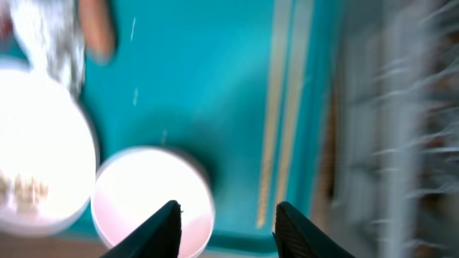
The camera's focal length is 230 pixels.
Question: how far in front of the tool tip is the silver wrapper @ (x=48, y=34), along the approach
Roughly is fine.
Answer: 0.15 m

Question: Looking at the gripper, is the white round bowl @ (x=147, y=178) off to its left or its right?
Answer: left

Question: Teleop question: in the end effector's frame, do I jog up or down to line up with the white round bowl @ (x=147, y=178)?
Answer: down

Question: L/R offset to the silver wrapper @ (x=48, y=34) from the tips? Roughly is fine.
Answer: left 0.16 m

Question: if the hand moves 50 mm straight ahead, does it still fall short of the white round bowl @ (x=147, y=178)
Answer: yes

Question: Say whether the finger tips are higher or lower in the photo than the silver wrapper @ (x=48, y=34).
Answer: lower

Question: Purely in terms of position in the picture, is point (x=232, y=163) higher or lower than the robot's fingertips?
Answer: higher

